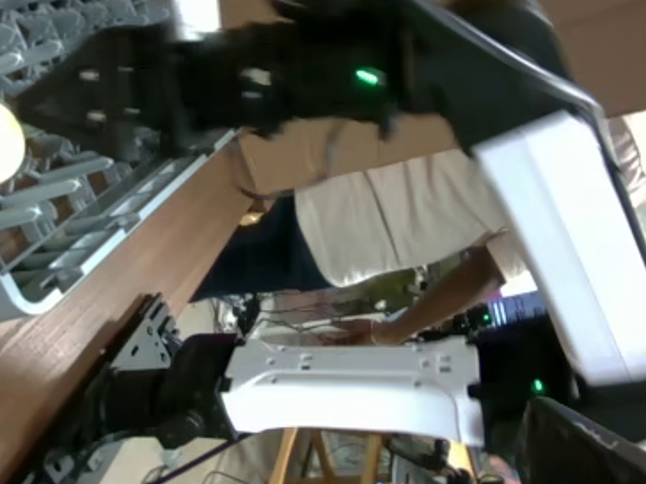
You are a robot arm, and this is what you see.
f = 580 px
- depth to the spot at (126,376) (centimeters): 51.1
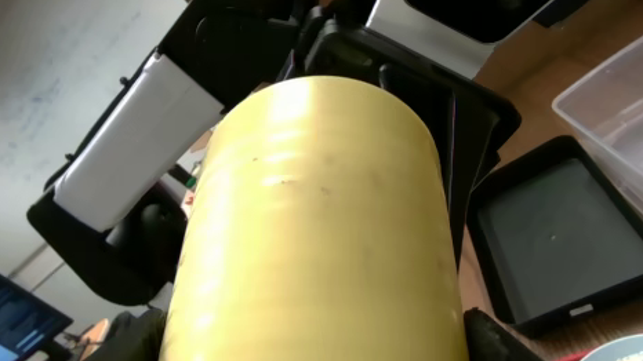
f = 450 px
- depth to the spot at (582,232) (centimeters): 56.7
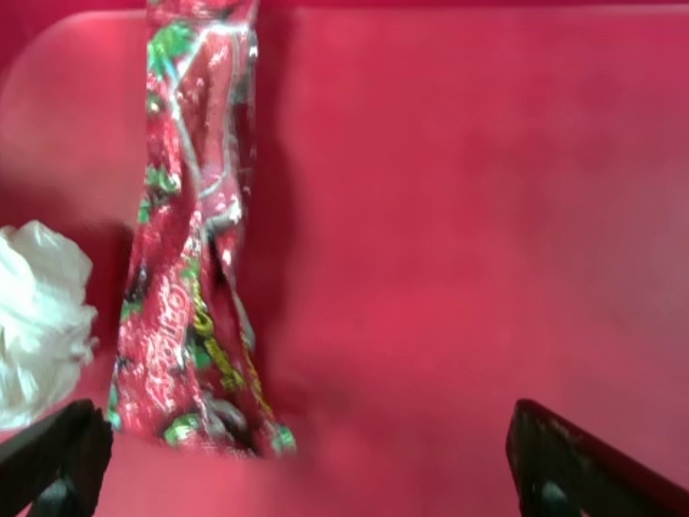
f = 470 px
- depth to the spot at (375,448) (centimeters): 14.1
